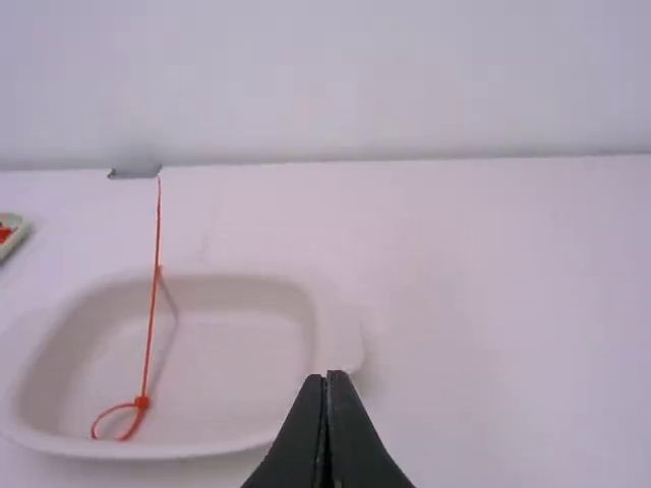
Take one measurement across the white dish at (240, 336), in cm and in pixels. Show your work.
True size ≈ 21.7 cm
Edges: (13, 362), (360, 362)
Size in the image = 360 − 13 = 347 px
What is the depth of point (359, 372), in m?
0.283
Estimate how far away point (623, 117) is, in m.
0.534
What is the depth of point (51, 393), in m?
0.255
